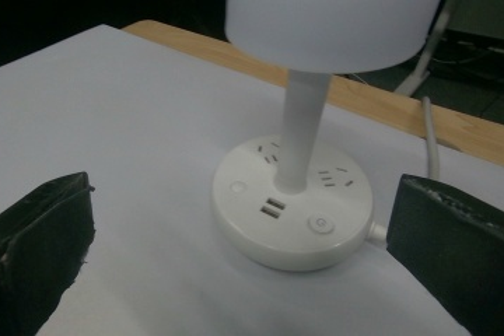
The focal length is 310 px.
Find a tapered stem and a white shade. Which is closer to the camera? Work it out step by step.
Tapered stem: at (308, 84), depth ≈ 16.0 cm
White shade: at (338, 37), depth ≈ 11.0 cm
Depths: 11.0 < 16.0
Closer: white shade
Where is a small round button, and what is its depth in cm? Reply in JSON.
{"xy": [321, 224], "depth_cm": 19.8}
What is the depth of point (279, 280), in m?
0.206
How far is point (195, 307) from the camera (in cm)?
19.7
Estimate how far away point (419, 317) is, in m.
0.184
